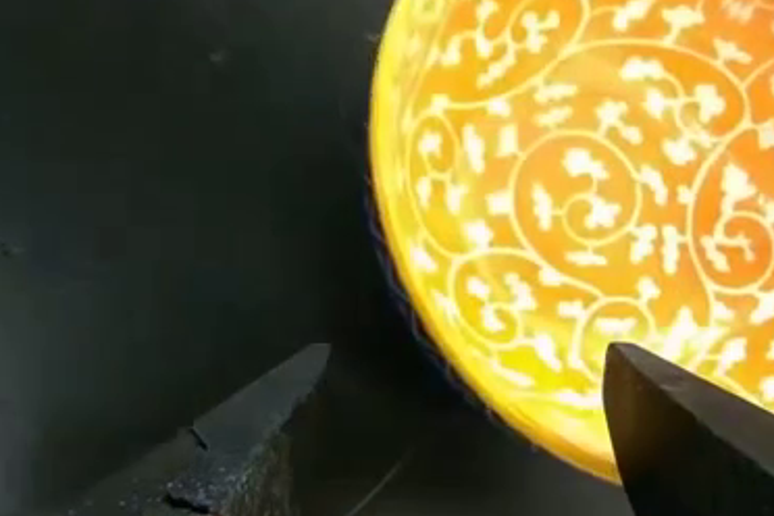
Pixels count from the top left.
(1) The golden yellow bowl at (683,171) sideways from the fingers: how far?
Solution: Right by 5.2 centimeters.
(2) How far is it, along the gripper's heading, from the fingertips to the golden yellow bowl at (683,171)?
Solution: 6.4 centimeters.
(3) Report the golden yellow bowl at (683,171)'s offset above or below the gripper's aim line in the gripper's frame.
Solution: Up by 2.0 centimeters.
